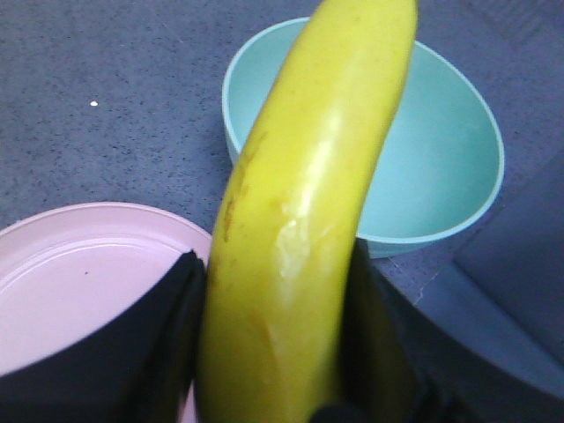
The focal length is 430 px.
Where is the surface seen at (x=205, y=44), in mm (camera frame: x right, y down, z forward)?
(-78, -150, 442)

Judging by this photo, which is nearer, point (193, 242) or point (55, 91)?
point (193, 242)

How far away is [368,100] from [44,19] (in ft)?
1.354

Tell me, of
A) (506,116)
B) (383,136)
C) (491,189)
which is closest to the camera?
(383,136)

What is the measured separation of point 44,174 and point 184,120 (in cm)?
11.9

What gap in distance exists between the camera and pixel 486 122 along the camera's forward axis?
318mm

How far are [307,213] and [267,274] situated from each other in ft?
0.057

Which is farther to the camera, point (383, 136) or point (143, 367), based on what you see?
point (383, 136)

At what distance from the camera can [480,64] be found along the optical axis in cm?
51.6

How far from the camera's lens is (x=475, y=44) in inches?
21.13

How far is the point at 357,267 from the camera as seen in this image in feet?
0.371

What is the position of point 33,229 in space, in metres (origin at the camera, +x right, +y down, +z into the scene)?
(-0.160, 0.024, 0.281)

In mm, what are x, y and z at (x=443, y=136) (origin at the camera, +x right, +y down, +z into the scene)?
(129, -45, 347)

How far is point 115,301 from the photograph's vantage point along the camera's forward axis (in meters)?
0.285

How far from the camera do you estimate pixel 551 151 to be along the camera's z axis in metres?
0.458

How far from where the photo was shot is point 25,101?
360 millimetres

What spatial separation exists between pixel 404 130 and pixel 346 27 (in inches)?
10.40

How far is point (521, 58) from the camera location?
1.771 ft

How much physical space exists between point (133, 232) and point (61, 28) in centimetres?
23.7

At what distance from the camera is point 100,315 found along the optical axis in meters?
0.279

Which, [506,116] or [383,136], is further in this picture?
[506,116]

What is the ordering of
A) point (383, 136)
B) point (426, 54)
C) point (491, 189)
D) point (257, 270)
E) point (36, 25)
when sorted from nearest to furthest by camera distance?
1. point (257, 270)
2. point (383, 136)
3. point (491, 189)
4. point (426, 54)
5. point (36, 25)

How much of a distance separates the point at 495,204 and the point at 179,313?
380 mm
